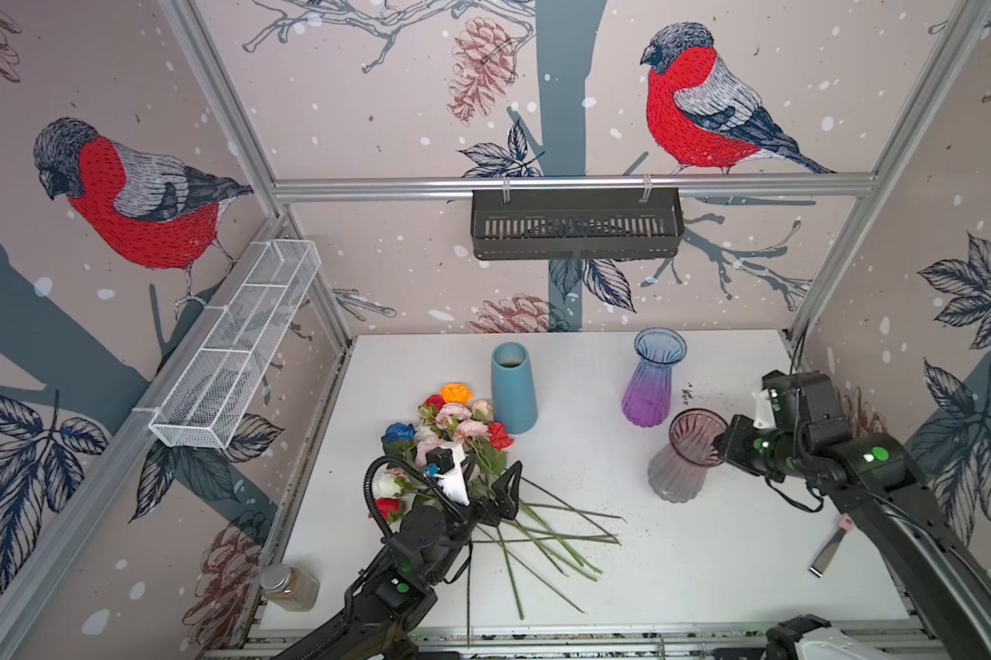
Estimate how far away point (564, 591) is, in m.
0.831
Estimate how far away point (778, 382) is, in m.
0.561
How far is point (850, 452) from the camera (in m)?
0.484
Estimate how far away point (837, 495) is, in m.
0.499
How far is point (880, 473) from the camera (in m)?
0.473
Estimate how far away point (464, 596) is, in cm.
82.9
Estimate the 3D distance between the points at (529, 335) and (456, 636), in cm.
74.0
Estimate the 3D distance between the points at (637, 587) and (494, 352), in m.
0.507
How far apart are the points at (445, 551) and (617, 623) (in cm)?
36.4
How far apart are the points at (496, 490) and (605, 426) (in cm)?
44.6
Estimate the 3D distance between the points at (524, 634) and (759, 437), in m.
0.511
